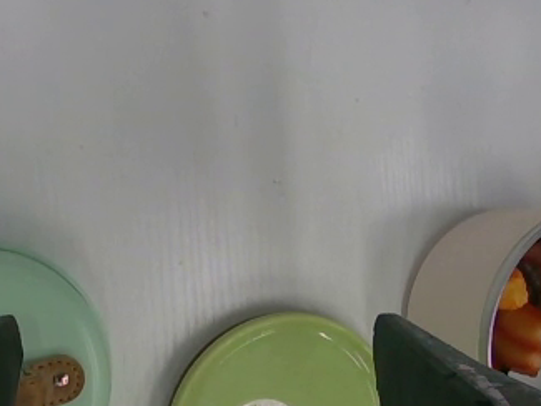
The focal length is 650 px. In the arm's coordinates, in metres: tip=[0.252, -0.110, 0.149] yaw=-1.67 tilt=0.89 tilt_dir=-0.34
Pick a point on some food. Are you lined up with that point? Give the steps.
Food: at (535, 293)
Going straight down, the gripper lands at: (105, 281)
Offset right in the image ≈ 0.218 m
Offset up in the image ≈ -0.011 m
Image right, in the arm's axes = (cos(yaw), sin(yaw)) = (cos(-1.67), sin(-1.67)) = (-0.099, -0.995)
Image up, in the arm's axes = (-sin(yaw), cos(yaw)) = (0.995, -0.099)
Move = offset right * image right + offset up * image up = 0.218 * (-0.099, -0.995) + (-0.011) * (0.995, -0.099) = (-0.033, -0.216) m
Goal = tip + move = (0.252, -0.110) + (-0.033, -0.216) = (0.219, -0.326) m
Distance to move = sqrt((-0.033)^2 + (-0.216)^2) = 0.219 m
Lined up (within 0.02 m)? 0.219 >= 0.02, so no
